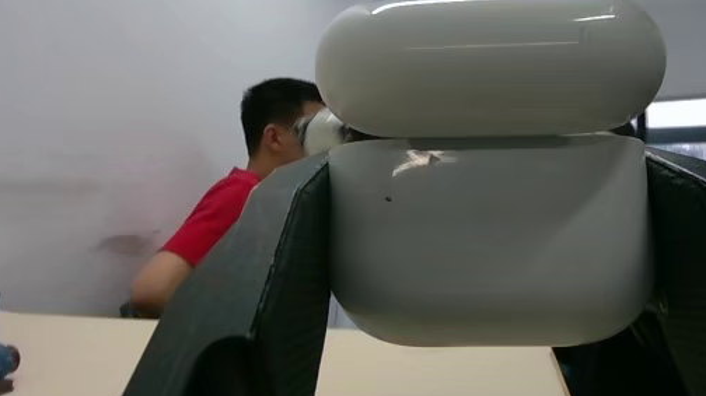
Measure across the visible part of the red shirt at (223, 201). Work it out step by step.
Real span ≈ 18.7 cm
Endpoints: (182, 256), (248, 171)
Apparent span = sqrt((248 - 182)^2 + (256 - 171)^2) = 108 px
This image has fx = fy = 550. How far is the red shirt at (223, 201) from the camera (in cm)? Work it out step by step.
Depth = focal length * real span / apparent span = 550 * 18.7 / 108 = 95.2 cm
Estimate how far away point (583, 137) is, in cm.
8.5
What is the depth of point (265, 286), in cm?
6.0
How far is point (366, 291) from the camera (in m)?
0.084
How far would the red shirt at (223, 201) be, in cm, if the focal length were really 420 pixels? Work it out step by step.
Depth = focal length * real span / apparent span = 420 * 18.7 / 108 = 72.7 cm
